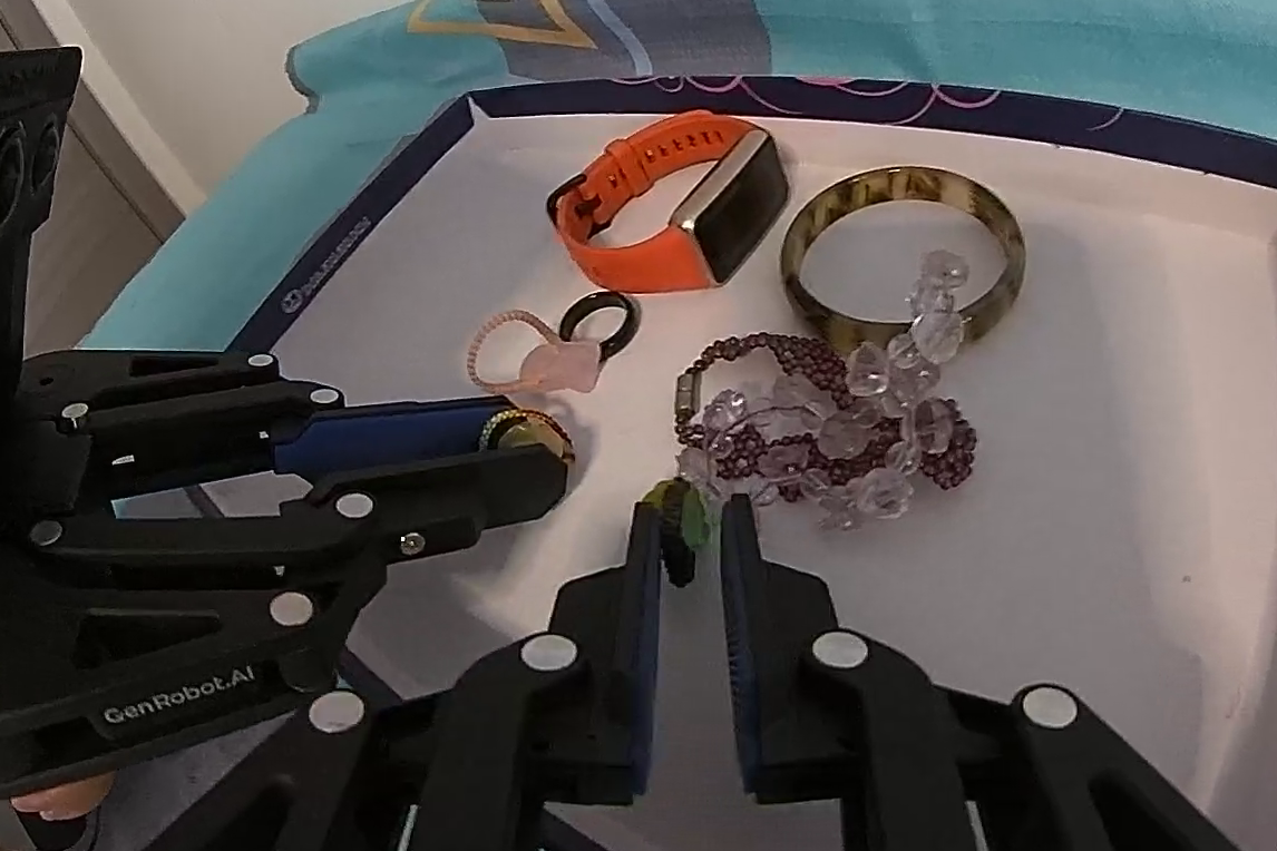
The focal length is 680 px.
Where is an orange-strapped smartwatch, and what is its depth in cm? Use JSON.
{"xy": [723, 219], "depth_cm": 17.1}
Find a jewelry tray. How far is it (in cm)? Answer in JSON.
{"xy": [1163, 536], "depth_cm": 10.3}
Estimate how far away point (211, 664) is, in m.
0.071
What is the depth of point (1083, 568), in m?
0.107
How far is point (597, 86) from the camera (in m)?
0.224
